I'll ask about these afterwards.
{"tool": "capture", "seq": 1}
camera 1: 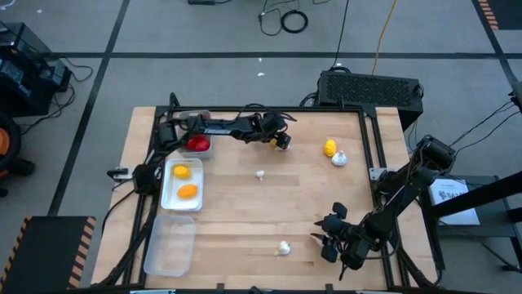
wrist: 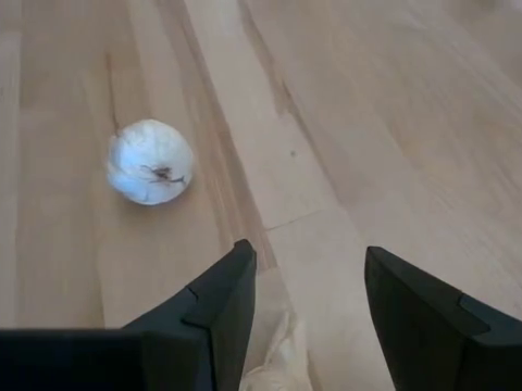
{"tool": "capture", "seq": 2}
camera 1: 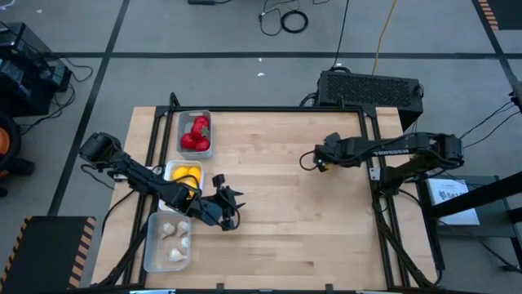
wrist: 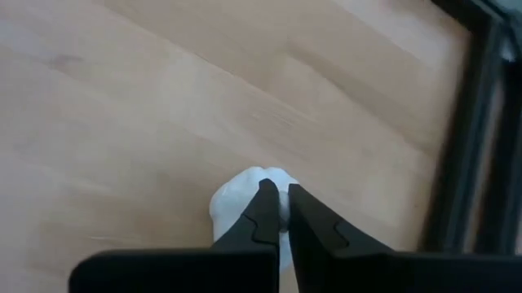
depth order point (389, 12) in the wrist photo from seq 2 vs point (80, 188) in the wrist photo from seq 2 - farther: point (389, 12) in the wrist photo from seq 2
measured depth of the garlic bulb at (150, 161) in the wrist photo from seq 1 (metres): 0.18
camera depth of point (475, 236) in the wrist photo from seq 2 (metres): 0.21
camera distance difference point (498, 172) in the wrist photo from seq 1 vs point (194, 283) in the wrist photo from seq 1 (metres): 0.12
